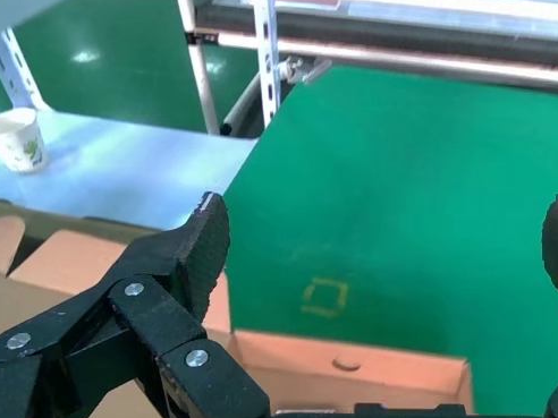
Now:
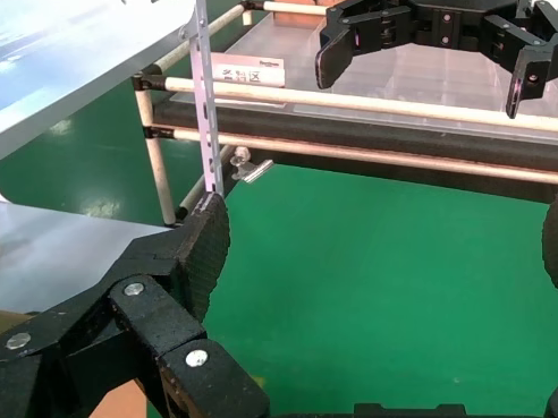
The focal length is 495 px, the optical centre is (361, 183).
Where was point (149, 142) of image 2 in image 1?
[191, 49]
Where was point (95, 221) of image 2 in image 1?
[142, 130]
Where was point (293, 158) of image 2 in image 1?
[350, 62]
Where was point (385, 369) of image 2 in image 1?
[484, 278]
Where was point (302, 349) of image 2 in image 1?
[388, 255]
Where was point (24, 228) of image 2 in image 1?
[70, 136]
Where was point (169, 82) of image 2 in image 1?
out of view
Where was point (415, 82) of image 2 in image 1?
out of view
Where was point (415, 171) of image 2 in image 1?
[482, 80]
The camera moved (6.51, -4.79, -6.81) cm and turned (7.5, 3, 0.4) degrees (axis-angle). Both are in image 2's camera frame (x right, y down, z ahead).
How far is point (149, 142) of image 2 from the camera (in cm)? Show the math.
Match in image 1: (191, 49)
Lens distortion: small
Without the rotation = (191, 49) rotated by (-7.5, -3, -0.4) degrees = (166, 116)
Shift in y = 116 - 142 = -26 px
Pixels from centre = 116 - 183 = -67 px
Depth = (focal length · move down - pixels from centre · move ahead) / shift = (495 · (-4.79) - (-67) · (-6.81)) / (-26) = (-2371.05 - 456.27) / (-26) = -2827.32 / (-26) = 108.7 cm
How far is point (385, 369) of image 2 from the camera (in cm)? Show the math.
Match in image 1: (484, 278)
Lens distortion: small
Without the rotation = (484, 278) rotated by (-7.5, -3, -0.4) degrees = (461, 345)
Shift in x = 461 - 385 = 76 px
Pixels from centre = 461 - 361 = 100 px
Depth = (focal length · move right - pixels from centre · move ahead) / shift = (495 · 6.51 - 100 · (-6.81)) / 76 = (3222.45 - (-681)) / 76 = 3903.45 / 76 = 51.4 cm
